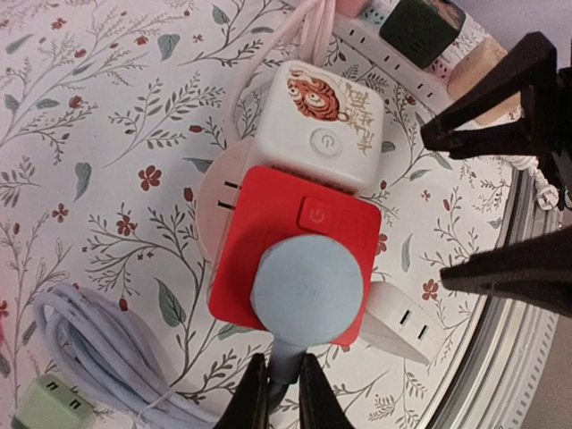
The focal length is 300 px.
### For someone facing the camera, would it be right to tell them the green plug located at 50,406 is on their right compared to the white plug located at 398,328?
Yes.

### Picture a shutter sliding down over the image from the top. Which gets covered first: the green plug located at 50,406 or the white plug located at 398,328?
The white plug.

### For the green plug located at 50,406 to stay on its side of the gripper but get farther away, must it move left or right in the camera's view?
Left.

